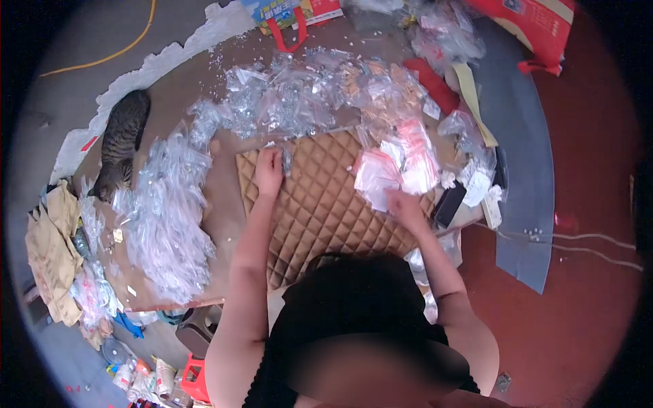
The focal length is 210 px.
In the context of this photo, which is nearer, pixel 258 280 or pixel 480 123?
pixel 258 280

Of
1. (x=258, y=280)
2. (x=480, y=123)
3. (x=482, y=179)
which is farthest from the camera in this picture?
(x=482, y=179)

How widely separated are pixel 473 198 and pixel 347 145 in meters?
0.48

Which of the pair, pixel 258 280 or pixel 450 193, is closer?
pixel 258 280

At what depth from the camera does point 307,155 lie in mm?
560

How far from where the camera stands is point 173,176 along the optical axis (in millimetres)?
500

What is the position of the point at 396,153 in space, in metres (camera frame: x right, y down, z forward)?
(0.190, -0.159, 0.563)

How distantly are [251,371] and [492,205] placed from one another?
0.81 m

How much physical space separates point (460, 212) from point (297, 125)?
23.34 inches

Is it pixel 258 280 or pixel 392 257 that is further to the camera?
pixel 392 257

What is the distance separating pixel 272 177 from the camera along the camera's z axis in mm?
504

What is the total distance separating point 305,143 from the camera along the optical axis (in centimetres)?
55.1

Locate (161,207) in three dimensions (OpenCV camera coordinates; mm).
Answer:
(-547, -5, 517)

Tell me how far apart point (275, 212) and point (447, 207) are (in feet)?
1.77

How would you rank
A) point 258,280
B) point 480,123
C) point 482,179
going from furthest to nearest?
point 482,179 → point 480,123 → point 258,280

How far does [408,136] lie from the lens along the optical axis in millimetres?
547

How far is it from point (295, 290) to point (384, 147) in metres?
0.49

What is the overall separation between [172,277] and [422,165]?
0.87m

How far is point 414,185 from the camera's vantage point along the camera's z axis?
23.31 inches

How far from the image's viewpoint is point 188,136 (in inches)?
19.58

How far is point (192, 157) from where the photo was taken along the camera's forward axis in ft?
1.70

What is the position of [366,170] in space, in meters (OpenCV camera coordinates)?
(0.100, -0.107, 0.572)

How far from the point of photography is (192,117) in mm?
499
